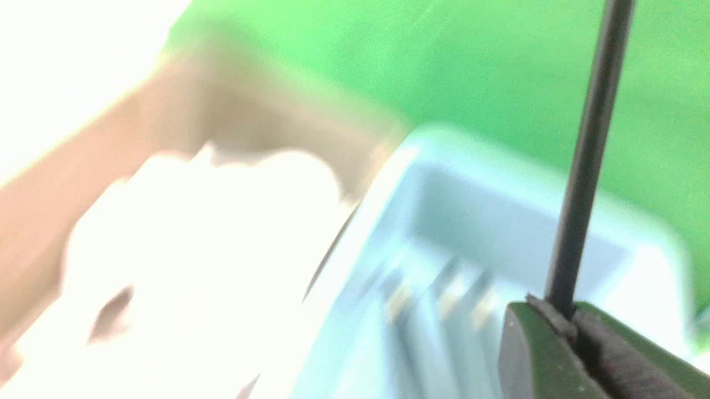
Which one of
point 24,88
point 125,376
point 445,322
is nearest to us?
point 125,376

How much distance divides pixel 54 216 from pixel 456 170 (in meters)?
0.30

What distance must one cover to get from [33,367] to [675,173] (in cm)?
48.5

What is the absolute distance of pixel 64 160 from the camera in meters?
0.34

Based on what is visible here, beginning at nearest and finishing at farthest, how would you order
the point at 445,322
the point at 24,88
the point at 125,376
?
the point at 125,376 < the point at 445,322 < the point at 24,88

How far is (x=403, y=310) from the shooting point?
40.5 cm

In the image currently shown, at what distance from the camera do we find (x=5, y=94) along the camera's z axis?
49.7 cm

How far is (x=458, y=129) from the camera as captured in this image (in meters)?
0.43

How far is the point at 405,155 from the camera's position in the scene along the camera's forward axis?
0.38 m

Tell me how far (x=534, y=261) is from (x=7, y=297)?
402 millimetres

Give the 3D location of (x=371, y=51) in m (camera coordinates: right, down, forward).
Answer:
(0.005, -0.129, 0.415)

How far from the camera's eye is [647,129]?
39.4cm

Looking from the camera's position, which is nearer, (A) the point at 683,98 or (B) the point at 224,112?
(A) the point at 683,98

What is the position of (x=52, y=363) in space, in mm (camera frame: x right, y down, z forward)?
(-200, 99, 324)

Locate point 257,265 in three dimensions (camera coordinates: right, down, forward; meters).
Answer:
(-0.083, 0.044, 0.388)

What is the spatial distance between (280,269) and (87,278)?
136 mm

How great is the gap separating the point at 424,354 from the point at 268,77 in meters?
0.27

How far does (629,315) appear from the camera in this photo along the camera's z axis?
0.39m

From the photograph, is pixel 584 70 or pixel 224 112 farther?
pixel 224 112

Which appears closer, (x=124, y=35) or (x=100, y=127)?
(x=100, y=127)

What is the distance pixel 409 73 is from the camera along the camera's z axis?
41.4cm

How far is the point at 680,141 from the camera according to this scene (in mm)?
391

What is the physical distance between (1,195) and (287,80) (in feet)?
0.77
